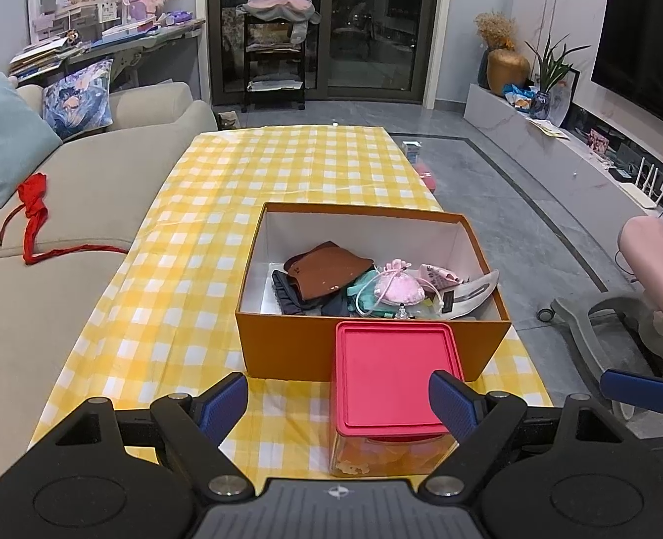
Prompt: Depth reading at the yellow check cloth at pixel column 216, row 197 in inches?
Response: 28.5 inches.

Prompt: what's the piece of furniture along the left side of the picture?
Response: a beige sofa

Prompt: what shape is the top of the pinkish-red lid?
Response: it's roughly a square with rounded corners.

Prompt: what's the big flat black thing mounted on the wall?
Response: it's a tv.

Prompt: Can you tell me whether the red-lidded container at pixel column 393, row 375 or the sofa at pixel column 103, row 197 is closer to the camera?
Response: The red-lidded container.

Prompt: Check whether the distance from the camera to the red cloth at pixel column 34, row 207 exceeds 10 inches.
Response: Yep.

